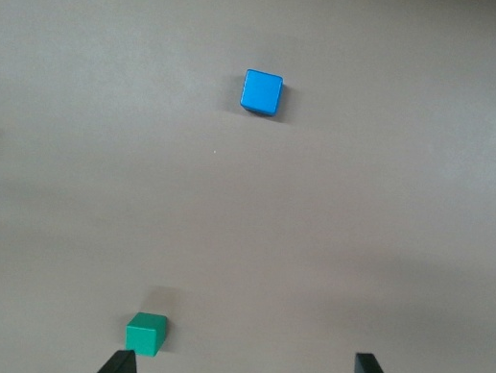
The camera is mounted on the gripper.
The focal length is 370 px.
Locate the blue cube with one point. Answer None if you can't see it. 263,91
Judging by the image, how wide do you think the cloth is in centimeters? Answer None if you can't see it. None
